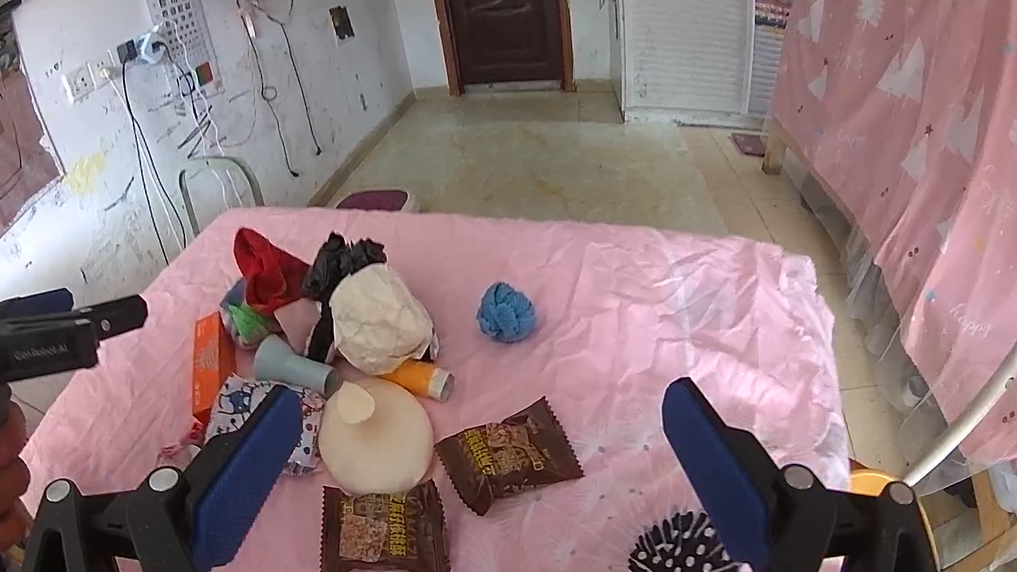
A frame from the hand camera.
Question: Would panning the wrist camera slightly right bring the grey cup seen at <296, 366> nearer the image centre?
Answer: no

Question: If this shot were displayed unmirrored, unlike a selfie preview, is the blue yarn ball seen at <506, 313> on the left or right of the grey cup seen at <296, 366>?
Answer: right

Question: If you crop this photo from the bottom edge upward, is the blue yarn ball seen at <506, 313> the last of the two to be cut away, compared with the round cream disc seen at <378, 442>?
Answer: yes

